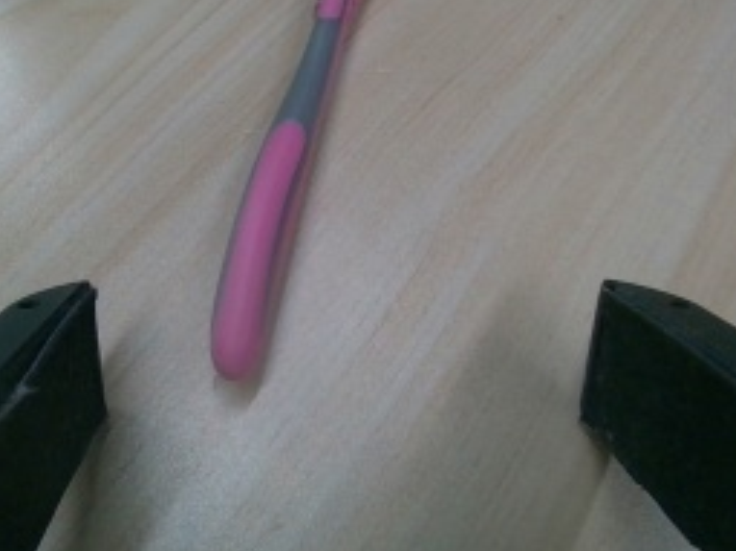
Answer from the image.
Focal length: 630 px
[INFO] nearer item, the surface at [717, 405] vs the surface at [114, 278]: surface at [717, 405]
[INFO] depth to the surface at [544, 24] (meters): 0.156
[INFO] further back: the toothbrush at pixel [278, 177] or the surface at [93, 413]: toothbrush at pixel [278, 177]
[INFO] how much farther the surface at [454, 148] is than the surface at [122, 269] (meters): 0.023
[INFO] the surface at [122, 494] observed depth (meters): 0.092
